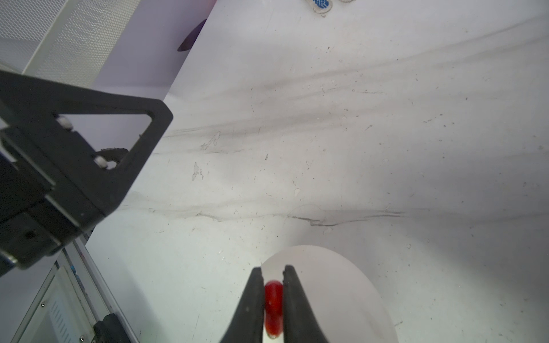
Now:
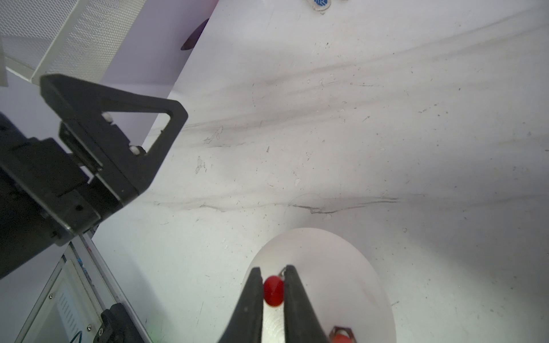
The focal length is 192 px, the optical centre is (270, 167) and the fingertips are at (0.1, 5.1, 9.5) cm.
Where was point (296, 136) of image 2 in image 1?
[295, 144]
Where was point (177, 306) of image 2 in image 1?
[172, 318]
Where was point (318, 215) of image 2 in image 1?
[318, 227]
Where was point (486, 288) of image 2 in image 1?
[494, 311]
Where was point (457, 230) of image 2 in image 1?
[463, 248]
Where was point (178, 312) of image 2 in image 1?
[173, 325]
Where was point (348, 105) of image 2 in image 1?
[349, 112]
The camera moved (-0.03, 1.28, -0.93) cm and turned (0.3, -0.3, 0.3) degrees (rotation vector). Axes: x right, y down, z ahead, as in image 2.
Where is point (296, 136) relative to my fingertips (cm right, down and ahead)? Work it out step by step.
In image 1: (295, 144)
Lens distortion: small
Corrected for the turn = (295, 144) rotated by (-0.3, 0.3, -0.3) degrees = (296, 145)
Shift in y = 145 − 136 = 9 px, too small to triangulate
Estimated depth ≈ 27.4 cm
Right of the camera ≈ 3.6 cm
Down from the camera ≈ -4.1 cm
From the fingertips = (right, down, depth) − fingertips = (3.6, -4.1, 27.4) − (0.1, 5.1, 9.5) = (3.5, -9.2, 17.9) cm
If I closed now, would that point be between the fingertips? no
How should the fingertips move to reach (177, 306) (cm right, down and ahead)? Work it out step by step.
In image 1: (172, 318)
Lens distortion: small
Corrected for the turn = (172, 318) rotated by (-0.3, 0.3, -0.3) degrees = (174, 320)
Shift in y = 320 − 306 = 14 px
Pixels from centre = 320 − 167 = 153 px
Depth = (focal length × move down − pixels from centre × move ahead) / shift = (192 × 1.28 − 153 × (-0.93)) / 14 = (245.76 − (-142.29)) / 14 = 388.05 / 14 = 27.7 cm
Right of the camera ≈ -13.4 cm
Down from the camera ≈ 18.7 cm
From the fingertips = (right, down, depth) − fingertips = (-13.4, 18.7, 27.7) − (0.1, 5.1, 9.5) = (-13.5, 13.6, 18.2) cm
If I closed now, would that point be between the fingertips? no
